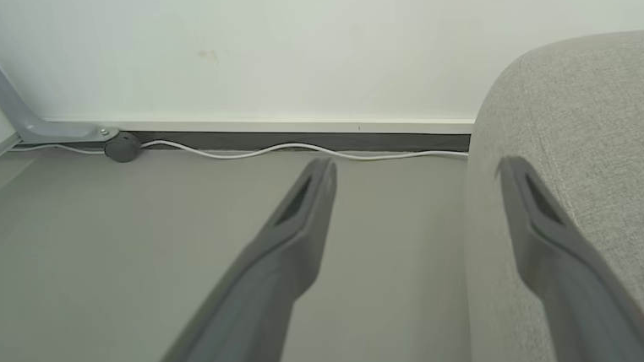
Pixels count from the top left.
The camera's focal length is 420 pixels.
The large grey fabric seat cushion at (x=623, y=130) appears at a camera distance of 22 centimeters.
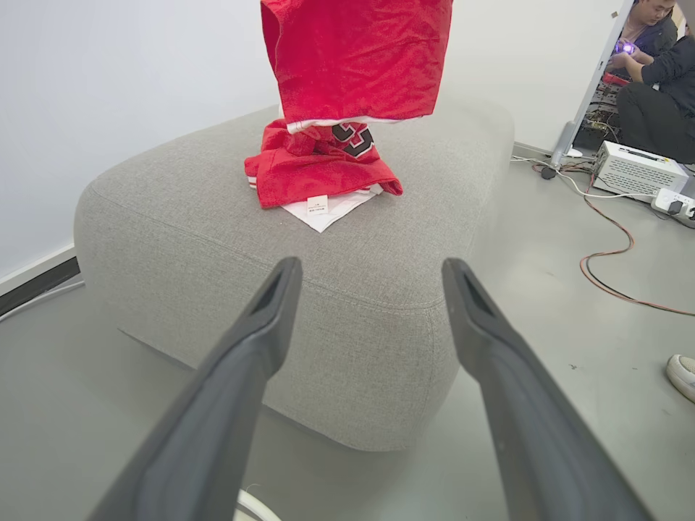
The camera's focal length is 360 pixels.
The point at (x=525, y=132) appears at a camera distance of 149 centimeters.
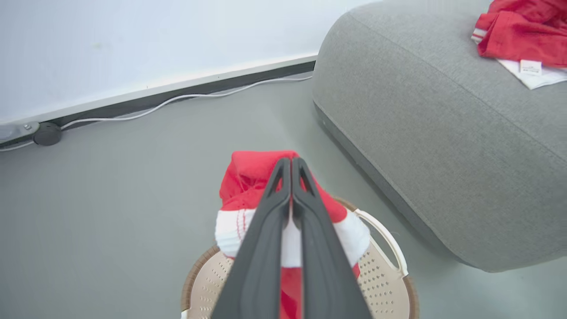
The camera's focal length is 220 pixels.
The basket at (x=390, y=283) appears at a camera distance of 33 centimeters.
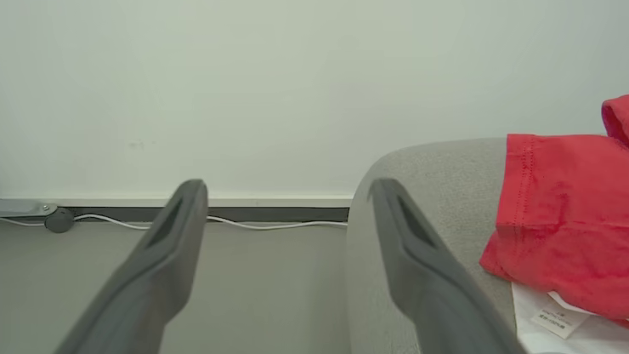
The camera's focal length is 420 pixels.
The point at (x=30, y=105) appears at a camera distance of 81 centimeters.
